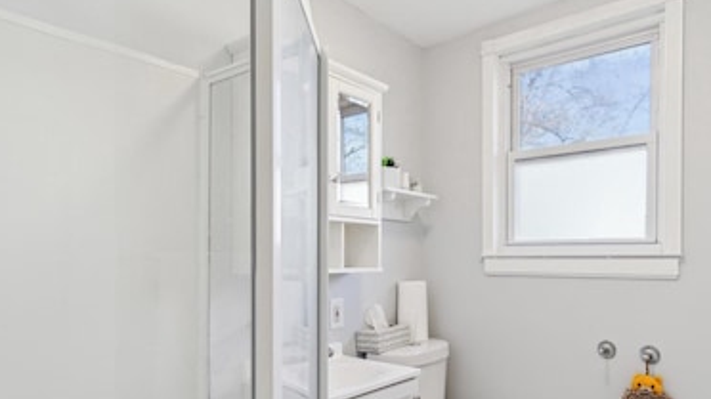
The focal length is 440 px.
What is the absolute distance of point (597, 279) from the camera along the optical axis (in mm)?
1772

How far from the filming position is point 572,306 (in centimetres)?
181

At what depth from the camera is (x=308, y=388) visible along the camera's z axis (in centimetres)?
100

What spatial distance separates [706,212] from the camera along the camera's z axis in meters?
1.58

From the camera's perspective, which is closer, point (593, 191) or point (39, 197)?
point (39, 197)

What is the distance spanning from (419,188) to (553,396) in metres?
1.16

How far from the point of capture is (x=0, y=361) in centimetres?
48

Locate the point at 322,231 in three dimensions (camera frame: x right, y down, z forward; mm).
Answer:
(-90, 101, 1244)

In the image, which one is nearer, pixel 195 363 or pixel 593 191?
pixel 195 363

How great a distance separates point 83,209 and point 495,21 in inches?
83.6

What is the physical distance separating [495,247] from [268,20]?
1704mm

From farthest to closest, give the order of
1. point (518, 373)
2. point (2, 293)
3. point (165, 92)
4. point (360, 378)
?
point (518, 373)
point (360, 378)
point (165, 92)
point (2, 293)

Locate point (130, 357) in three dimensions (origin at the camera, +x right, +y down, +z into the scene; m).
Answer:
(-0.28, 0.20, 0.53)

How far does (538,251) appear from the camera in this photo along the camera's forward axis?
6.40 feet

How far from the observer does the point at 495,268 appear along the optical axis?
2039mm

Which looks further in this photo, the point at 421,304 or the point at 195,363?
the point at 421,304

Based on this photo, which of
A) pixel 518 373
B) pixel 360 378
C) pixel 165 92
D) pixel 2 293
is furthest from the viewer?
pixel 518 373

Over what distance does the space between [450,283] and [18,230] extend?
1933 mm

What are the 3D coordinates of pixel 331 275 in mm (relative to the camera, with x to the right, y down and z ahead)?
(-92, 325, 1782)

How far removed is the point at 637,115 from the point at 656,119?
86mm

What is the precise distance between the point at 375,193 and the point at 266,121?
1.19 m

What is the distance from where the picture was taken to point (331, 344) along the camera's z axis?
174cm

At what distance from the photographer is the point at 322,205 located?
48.7 inches
